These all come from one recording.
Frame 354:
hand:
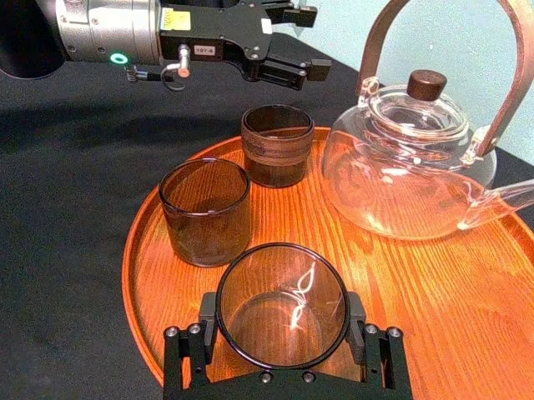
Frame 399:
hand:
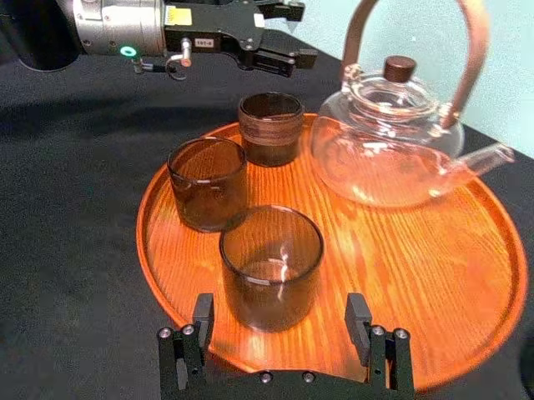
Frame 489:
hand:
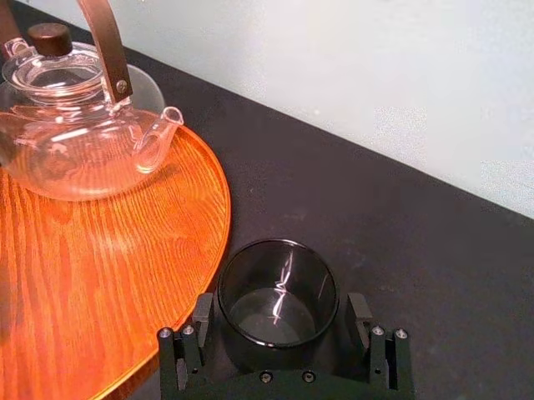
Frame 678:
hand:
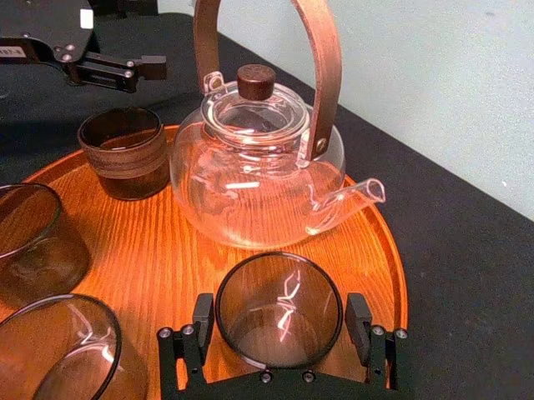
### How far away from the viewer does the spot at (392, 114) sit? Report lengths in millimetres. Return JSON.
{"value_mm": 392}

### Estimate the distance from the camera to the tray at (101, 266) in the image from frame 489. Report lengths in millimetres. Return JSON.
{"value_mm": 243}

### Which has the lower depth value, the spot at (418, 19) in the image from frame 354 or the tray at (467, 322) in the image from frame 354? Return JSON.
{"value": "tray at (467, 322) in the image from frame 354"}

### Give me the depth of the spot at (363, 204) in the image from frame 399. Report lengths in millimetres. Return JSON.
{"value_mm": 318}

